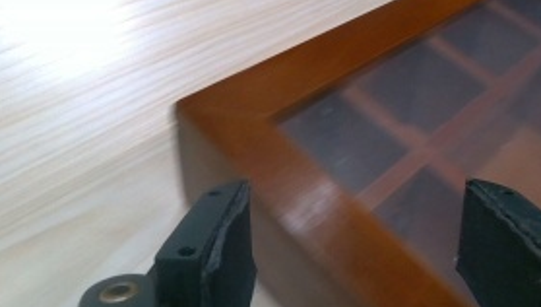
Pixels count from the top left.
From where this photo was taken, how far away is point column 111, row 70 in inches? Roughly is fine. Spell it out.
Nine inches
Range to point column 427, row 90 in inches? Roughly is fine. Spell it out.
Seven inches
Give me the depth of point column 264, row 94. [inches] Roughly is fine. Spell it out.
Six inches
